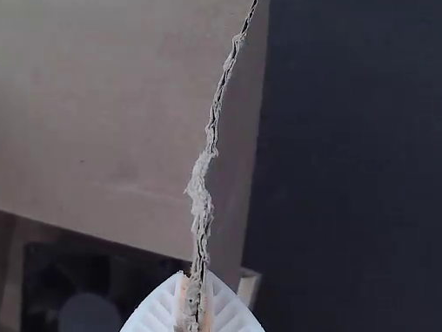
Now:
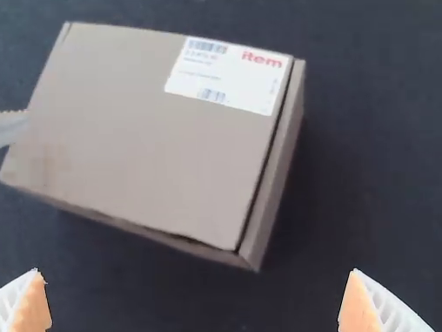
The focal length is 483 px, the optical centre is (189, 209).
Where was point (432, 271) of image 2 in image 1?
out of view
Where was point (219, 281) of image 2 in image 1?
out of view
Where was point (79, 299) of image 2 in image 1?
out of view
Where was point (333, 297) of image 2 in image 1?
out of view
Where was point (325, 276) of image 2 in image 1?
out of view
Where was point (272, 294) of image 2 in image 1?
out of view
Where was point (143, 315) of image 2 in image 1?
out of view
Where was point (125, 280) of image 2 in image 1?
out of view
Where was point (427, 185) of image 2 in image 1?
out of view
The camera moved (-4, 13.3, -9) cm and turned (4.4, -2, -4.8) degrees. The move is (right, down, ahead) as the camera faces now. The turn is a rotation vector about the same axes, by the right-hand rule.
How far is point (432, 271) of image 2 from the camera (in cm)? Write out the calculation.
Match in image 1: out of view, so can't triangulate
Depth: about 31.8 cm
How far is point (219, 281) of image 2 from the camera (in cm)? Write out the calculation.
Match in image 1: out of view, so can't triangulate
Depth: about 35.3 cm
